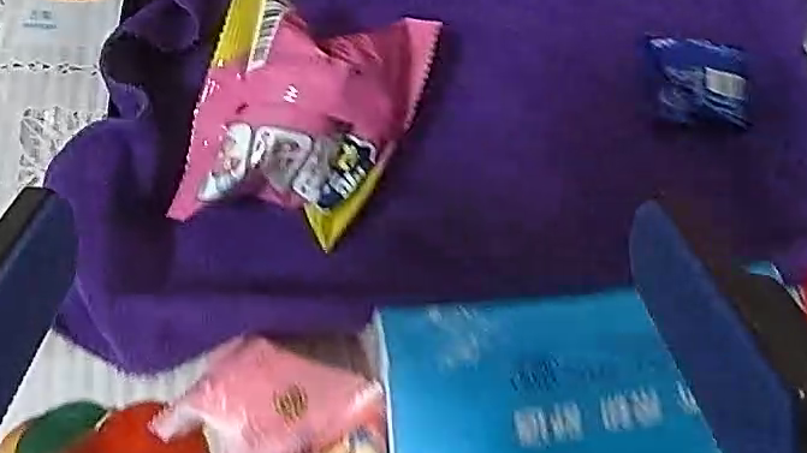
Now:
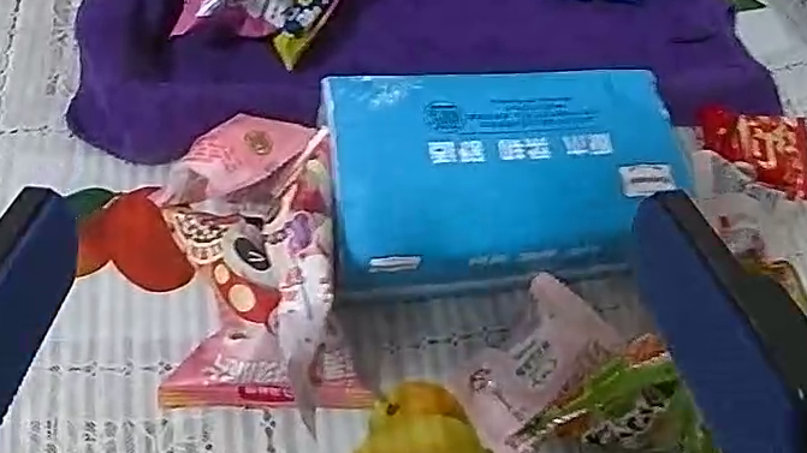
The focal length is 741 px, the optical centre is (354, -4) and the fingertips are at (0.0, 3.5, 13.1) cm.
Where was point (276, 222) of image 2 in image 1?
out of view
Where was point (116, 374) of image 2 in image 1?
out of view
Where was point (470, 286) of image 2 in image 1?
out of view
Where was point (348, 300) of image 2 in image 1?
out of view
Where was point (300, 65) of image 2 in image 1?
[340, 245]
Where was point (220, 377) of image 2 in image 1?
out of view
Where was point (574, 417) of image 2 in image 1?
out of view
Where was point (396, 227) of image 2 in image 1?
out of view
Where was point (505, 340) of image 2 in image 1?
out of view
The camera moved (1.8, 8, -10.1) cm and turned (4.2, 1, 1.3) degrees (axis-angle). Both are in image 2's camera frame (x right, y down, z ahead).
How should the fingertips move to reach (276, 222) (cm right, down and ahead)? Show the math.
Match in image 1: out of view, so can't triangulate
Depth: about 25.7 cm
Right of the camera: about -2.8 cm
Down from the camera: about 8.2 cm
From the fingertips = (right, down, depth) - fingertips = (-2.8, 8.2, 25.7) - (0.0, 3.5, 13.1) = (-2.8, 4.7, 12.6) cm
Between the fingers? no
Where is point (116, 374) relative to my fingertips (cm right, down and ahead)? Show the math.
Match in image 1: out of view, so can't triangulate
Depth: about 26.0 cm
Right of the camera: about -9.6 cm
Down from the camera: about 15.3 cm
From the fingertips = (right, down, depth) - fingertips = (-9.6, 15.3, 26.0) - (0.0, 3.5, 13.1) = (-9.6, 11.8, 12.9) cm
Between the fingers? no
